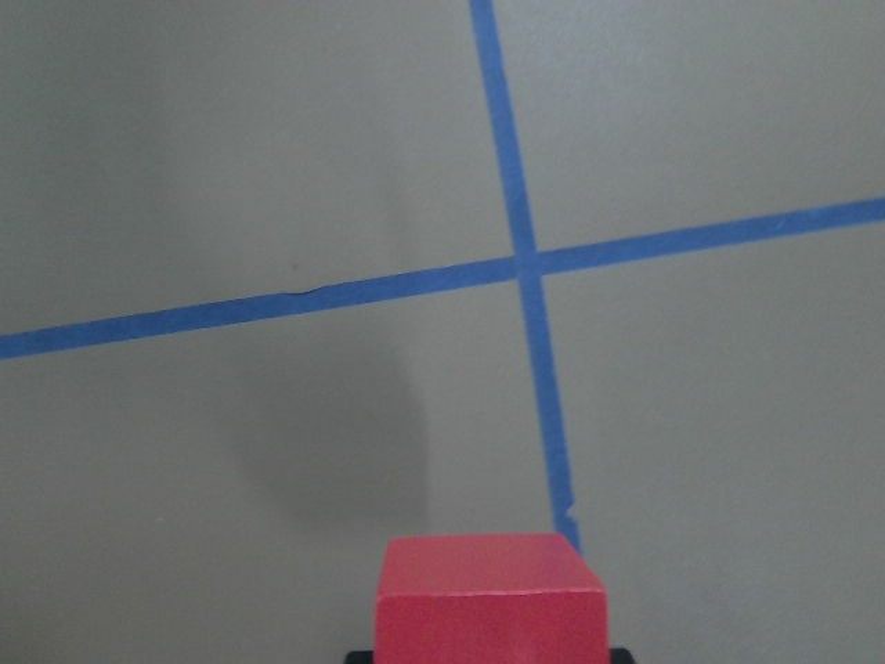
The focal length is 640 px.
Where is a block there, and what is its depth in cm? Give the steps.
Position in the image: (462, 598)
Edge pixels: (376, 598), (604, 598)
Size in pixels = 604 − 376 = 228 px
Physical size ≈ 5.0 cm
Depth = focal length × physical size / size in pixels = 640 × 5.0 / 228 = 14.0 cm
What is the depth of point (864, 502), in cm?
26.6
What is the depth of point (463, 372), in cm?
26.8
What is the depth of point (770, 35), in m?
0.276
